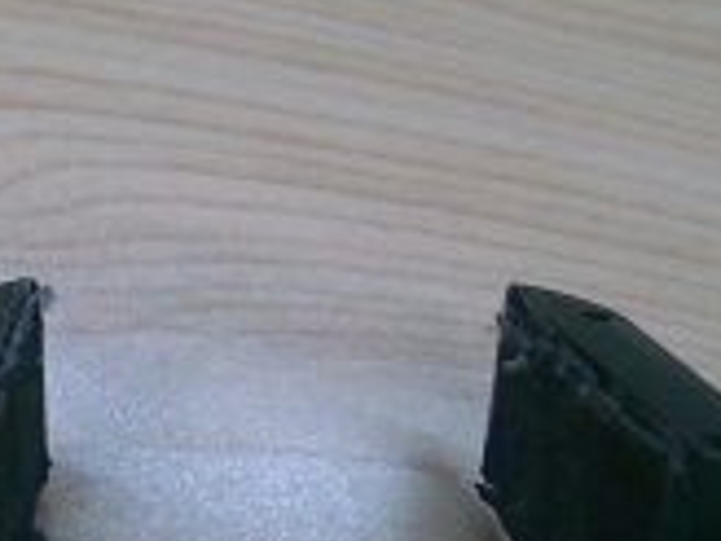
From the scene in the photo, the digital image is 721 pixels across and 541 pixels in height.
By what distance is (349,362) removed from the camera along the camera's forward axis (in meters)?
0.122

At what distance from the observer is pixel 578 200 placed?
0.471 ft

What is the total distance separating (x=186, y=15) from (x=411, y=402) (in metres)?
0.073

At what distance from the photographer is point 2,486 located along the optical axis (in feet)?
0.249

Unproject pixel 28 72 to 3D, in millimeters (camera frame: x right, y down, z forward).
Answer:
(-50, -30, 140)

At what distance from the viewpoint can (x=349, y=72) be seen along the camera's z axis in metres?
0.150

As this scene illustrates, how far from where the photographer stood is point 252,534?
107mm

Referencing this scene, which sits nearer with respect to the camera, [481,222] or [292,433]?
[292,433]

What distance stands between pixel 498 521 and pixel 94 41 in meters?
0.092

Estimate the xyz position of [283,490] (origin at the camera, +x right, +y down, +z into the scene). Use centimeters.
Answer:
(-0.9, 2.6, 11.0)

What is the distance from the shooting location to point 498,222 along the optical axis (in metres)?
0.139

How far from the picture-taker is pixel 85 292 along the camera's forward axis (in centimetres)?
12.0

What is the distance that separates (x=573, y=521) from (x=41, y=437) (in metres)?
0.059

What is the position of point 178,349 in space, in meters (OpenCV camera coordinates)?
(-0.023, 0.010, 0.118)

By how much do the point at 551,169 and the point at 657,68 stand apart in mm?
30

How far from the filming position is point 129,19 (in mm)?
149

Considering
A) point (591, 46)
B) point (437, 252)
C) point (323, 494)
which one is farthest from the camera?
point (591, 46)

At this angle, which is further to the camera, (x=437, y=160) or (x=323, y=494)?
(x=437, y=160)

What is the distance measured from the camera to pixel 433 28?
159 mm

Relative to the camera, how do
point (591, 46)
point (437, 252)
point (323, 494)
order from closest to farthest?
1. point (323, 494)
2. point (437, 252)
3. point (591, 46)

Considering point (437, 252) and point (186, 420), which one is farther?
point (437, 252)

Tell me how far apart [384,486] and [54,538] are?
0.039m
